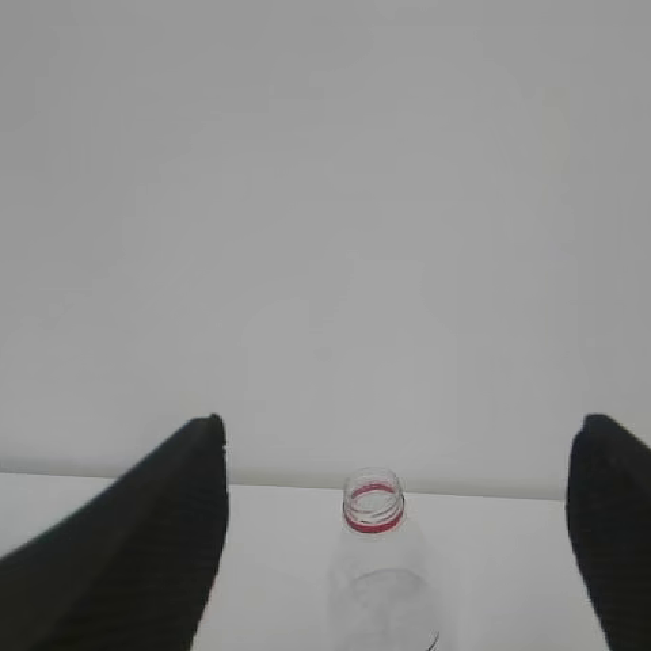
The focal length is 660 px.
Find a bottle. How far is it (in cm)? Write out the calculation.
Pixel: (376, 571)
Opposite edges: (334, 560), (426, 560)
Apparent span = 426 - 334 = 92 px
True span: about 4.9 cm
Depth = focal length * true span / apparent span = 660 * 4.9 / 92 = 35.2 cm
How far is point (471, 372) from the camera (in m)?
0.566
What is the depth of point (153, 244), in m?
0.541
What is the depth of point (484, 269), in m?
0.516
